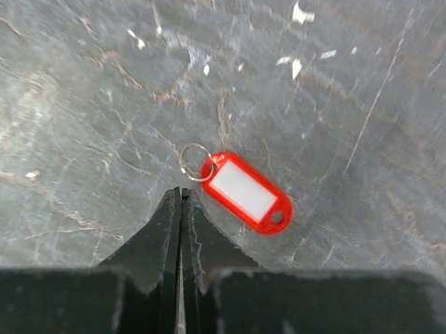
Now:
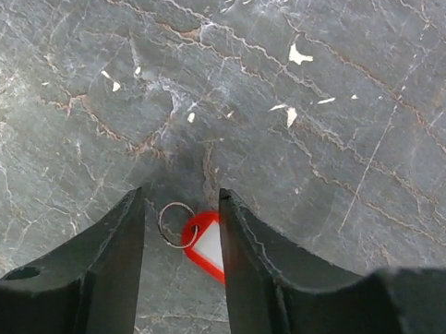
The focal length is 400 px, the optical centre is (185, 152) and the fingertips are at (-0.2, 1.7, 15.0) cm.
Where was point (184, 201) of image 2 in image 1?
[201, 143]
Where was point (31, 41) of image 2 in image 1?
[70, 7]
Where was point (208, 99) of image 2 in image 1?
[220, 53]
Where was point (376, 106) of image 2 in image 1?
[375, 58]
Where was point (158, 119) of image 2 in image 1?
[177, 71]
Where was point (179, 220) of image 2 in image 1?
[197, 159]
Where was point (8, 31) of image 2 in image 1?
out of view
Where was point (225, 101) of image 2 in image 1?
[236, 55]
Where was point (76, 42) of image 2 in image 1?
[106, 7]
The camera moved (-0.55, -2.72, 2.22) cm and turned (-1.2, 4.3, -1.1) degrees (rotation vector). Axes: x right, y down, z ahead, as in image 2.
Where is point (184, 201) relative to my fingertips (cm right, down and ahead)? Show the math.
Match in image 1: (201, 143)
Lens distortion: small
Corrected for the turn = (201, 143) rotated by (1.2, -4.3, 1.1) degrees = (171, 135)
Disparity in y = 135 - 201 = -66 px
Pixels from centre = 135 - 152 = -17 px
Depth = (focal length * move down - pixels from centre * move ahead) / disparity = (400 * (-2.72) - (-17) * 2.22) / (-66) = (-1088 - (-37.74)) / (-66) = -1050.26 / (-66) = 15.9 cm
Right of the camera = (x - centre x) * depth / focal length = (184 - 185) * 15.9 / 400 = 0.0 cm
Down from the camera = (y - centre y) * depth / focal length = (201 - 152) * 15.9 / 400 = 1.9 cm
Offset = (right, down, depth) - fingertips = (0.0, 1.9, 15.9) - (-0.2, 1.7, 15.0) = (0.2, 0.2, 0.9) cm
Between the fingers? yes
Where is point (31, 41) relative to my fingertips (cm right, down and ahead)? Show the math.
Match in image 1: (70, 7)
Lens distortion: small
Corrected for the turn = (70, 7) rotated by (1.2, -4.3, 1.1) degrees = (39, -9)
Disparity in y = -9 - 41 = -50 px
Pixels from centre = -9 - 152 = -161 px
Depth = (focal length * move down - pixels from centre * move ahead) / disparity = (400 * (-2.72) - (-161) * 2.22) / (-50) = (-1088 - (-357.42)) / (-50) = -730.58 / (-50) = 14.6 cm
Right of the camera = (x - centre x) * depth / focal length = (31 - 185) * 14.6 / 400 = -5.6 cm
Down from the camera = (y - centre y) * depth / focal length = (41 - 152) * 14.6 / 400 = -4.1 cm
Offset = (right, down, depth) - fingertips = (-5.6, -4.1, 14.6) - (-0.2, 1.7, 15.0) = (-5.4, -5.8, -0.4) cm
Between the fingers? no
